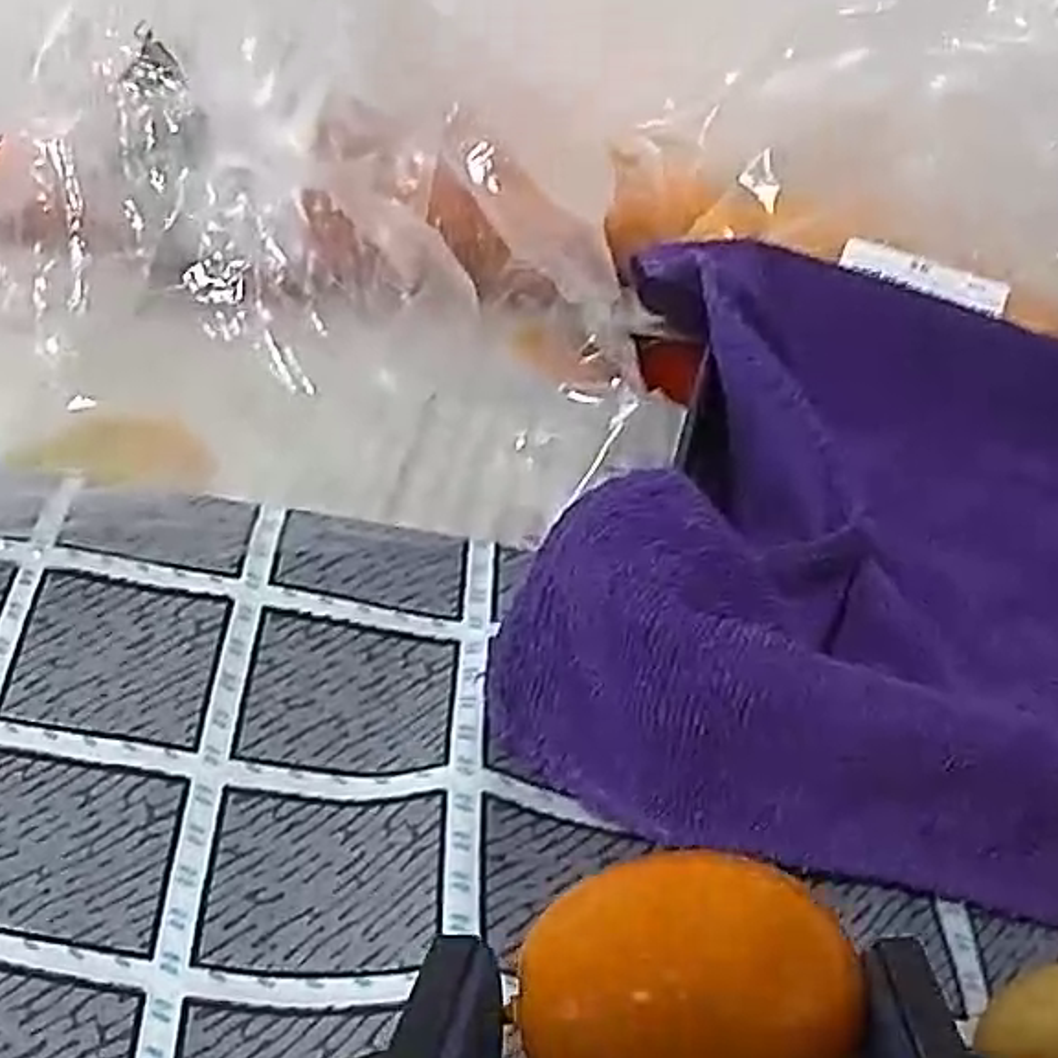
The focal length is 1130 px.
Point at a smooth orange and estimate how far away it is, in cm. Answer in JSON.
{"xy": [687, 992], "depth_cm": 10.3}
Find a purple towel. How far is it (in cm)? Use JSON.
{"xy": [1003, 619], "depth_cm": 25.3}
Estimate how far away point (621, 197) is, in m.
0.354
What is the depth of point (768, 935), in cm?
10.8
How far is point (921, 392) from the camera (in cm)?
32.1
